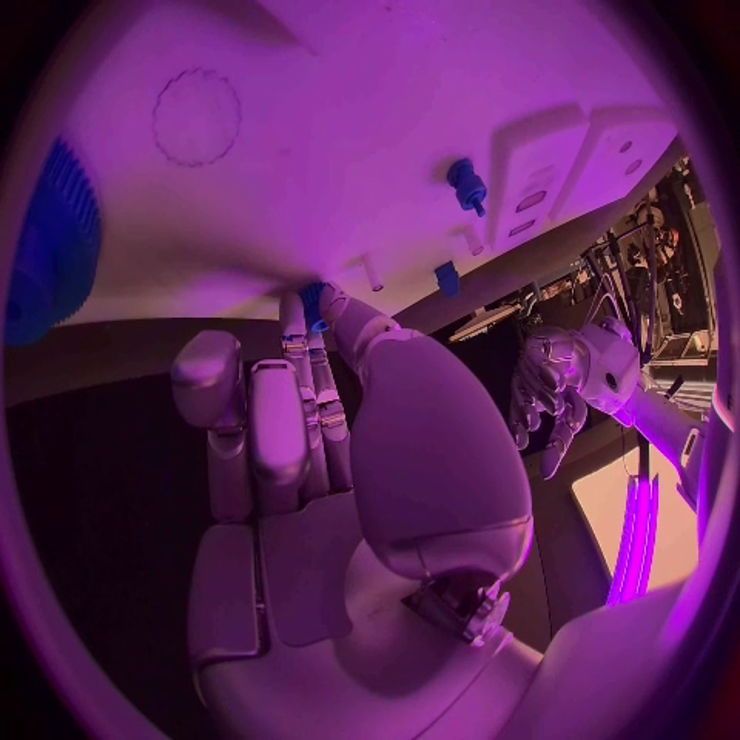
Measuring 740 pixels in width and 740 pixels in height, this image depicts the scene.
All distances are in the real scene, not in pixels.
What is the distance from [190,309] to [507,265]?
368 millimetres

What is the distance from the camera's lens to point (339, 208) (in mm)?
81

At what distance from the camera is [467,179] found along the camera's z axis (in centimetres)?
7.1

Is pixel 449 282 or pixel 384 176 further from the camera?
pixel 449 282

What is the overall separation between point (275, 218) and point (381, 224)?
55mm

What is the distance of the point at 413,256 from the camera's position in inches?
5.68

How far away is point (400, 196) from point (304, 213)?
45 mm

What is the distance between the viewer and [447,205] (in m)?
0.099

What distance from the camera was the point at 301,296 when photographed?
125 millimetres

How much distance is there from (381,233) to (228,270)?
0.082 metres

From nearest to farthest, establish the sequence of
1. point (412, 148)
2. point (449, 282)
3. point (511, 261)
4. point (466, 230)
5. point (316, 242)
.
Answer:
point (412, 148), point (316, 242), point (466, 230), point (449, 282), point (511, 261)

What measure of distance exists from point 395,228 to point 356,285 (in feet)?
0.184

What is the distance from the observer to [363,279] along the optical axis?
5.97 inches

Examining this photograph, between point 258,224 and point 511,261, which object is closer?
point 258,224

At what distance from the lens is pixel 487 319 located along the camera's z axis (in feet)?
4.404

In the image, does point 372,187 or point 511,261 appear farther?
point 511,261

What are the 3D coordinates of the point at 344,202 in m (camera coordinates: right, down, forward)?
(-0.008, -0.057, 0.078)

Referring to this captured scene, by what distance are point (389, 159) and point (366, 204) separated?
2.2 centimetres

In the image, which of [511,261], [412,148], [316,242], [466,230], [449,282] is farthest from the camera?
[511,261]

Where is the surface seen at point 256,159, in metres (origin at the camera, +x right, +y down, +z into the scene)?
(-0.032, -0.051, 0.046)

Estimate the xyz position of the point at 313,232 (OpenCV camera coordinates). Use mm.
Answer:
(-23, -51, 88)

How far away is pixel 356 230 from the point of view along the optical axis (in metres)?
0.098

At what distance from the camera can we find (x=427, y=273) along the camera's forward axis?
18.3 centimetres
